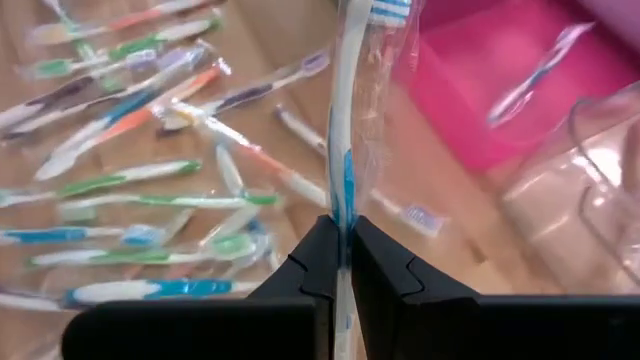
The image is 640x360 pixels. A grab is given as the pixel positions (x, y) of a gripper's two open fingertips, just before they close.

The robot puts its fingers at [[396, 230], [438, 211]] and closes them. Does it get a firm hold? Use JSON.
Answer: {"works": false, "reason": "slips"}

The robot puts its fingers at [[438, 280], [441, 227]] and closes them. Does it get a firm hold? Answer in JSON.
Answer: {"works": false, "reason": "slips"}

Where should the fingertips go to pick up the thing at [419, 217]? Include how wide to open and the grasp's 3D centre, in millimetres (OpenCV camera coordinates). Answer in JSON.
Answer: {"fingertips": [[408, 241], [426, 201]], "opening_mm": 40, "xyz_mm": [82, 36, 271]}

